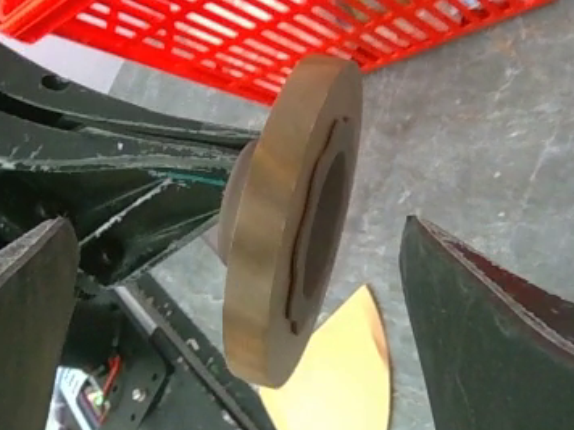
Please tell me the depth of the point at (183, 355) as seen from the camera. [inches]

23.2 inches

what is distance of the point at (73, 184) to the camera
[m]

0.223 meters

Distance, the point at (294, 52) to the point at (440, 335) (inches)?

15.3 inches

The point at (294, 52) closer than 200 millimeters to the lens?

no

